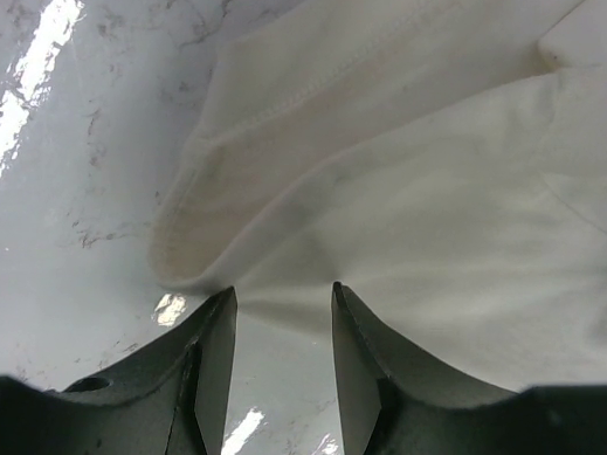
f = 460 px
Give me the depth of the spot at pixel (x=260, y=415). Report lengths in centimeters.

18

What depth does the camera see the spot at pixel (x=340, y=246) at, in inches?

6

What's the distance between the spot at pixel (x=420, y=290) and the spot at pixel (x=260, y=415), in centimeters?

8

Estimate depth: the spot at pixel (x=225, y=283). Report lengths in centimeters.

15

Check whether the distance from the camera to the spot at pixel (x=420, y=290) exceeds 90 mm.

yes

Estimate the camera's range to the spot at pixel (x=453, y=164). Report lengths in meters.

0.16

